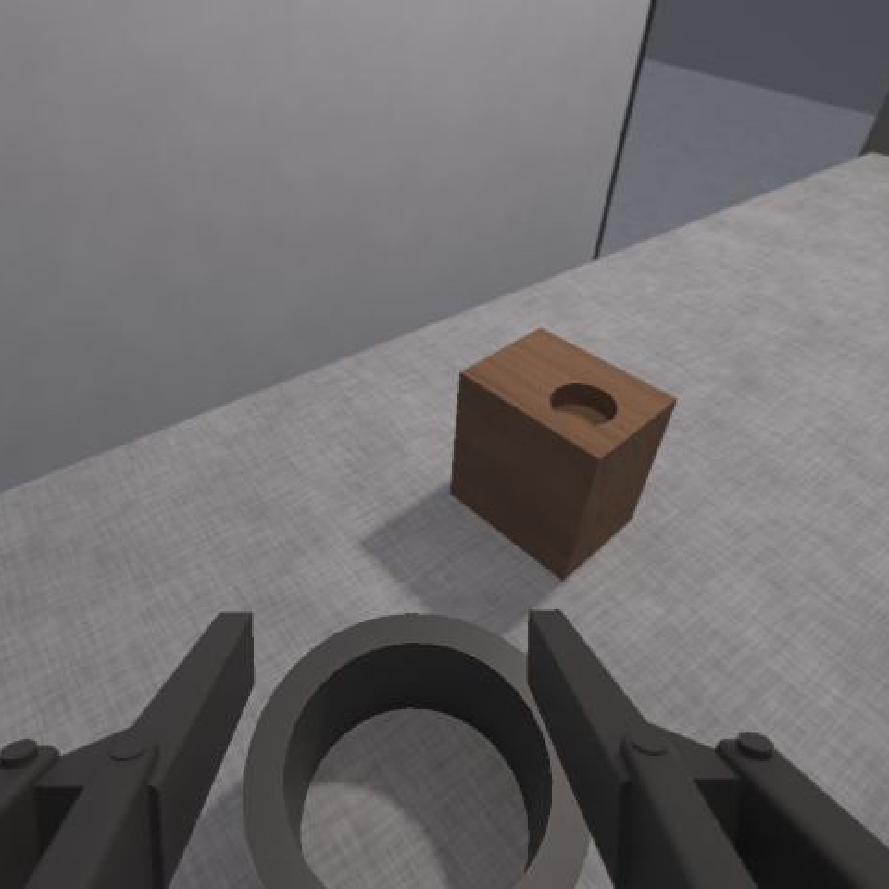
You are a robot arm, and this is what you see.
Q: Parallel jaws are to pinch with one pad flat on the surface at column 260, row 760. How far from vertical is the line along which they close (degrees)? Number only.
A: 0
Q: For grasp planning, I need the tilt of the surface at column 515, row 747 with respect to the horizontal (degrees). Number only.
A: 90
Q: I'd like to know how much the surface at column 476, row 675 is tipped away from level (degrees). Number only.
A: 90
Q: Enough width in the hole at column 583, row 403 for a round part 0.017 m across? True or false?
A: True.
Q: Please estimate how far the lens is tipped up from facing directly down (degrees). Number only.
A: 47
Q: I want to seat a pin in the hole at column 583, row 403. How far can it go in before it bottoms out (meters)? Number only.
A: 0.011
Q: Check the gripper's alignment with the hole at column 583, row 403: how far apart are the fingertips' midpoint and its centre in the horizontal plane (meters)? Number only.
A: 0.145
